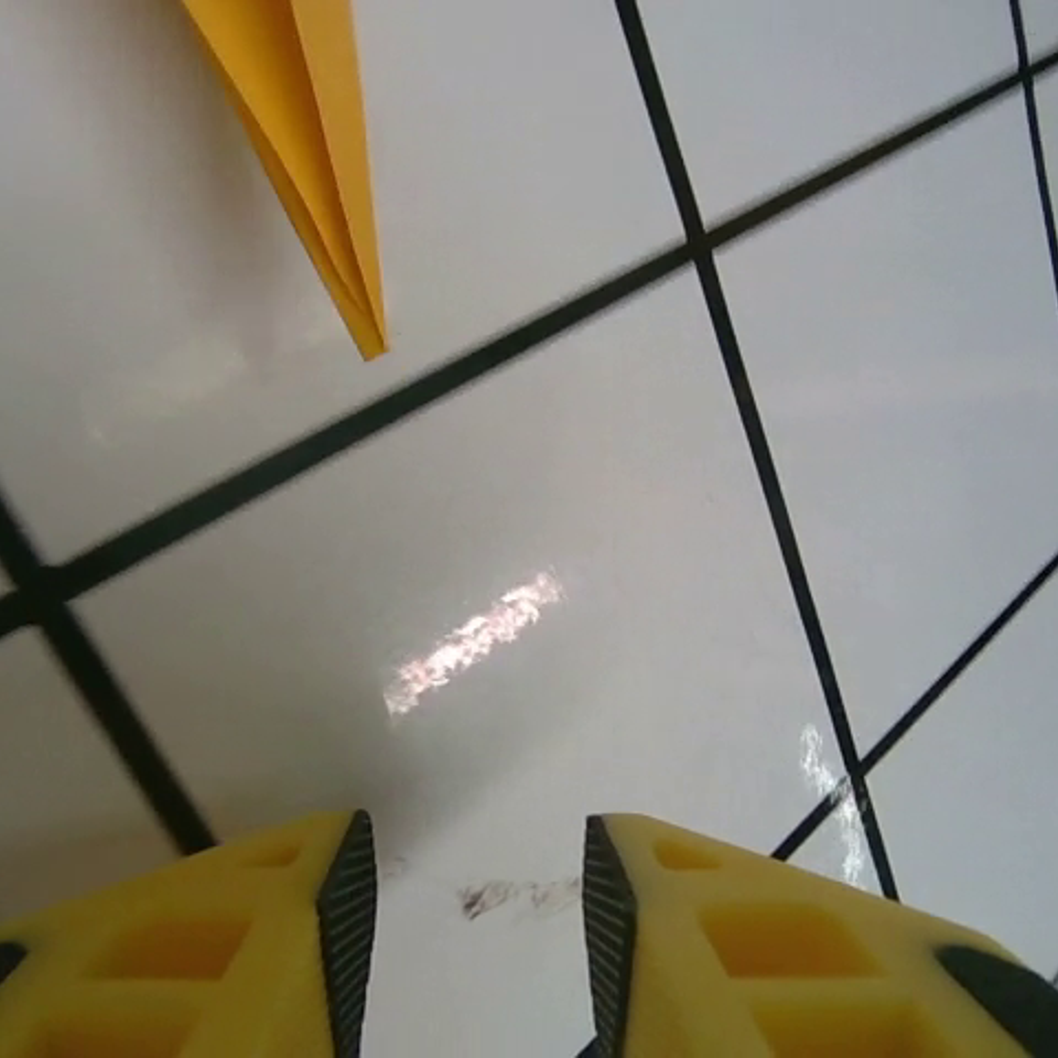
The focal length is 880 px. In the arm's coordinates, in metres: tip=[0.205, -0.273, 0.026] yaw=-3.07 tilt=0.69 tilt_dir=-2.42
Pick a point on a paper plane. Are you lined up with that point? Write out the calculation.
Paper plane: pixel (307, 155)
Where the gripper would land if it went straight down: (401, 800)
Error right in the picture ~ -0.020 m
Error up in the picture ~ 0.069 m
Picture right, in the arm's axes = (cos(yaw), sin(yaw)) = (cos(-3.07), sin(-3.07)) = (-0.997, -0.072)
Picture up, in the arm's axes = (-sin(yaw), cos(yaw)) = (0.072, -0.997)
Move = error right * picture right + error up * picture up = -0.020 * (-0.997, -0.072) + 0.069 * (0.072, -0.997) = (0.025, -0.067) m
New position = tip + move = (0.205, -0.273) + (0.025, -0.067) = (0.230, -0.340) m
Distance to move = sqrt(0.025**2 + (-0.067)**2) = 0.072 m
Lined up (within 0.02 m)? 0.072 >= 0.02, so no
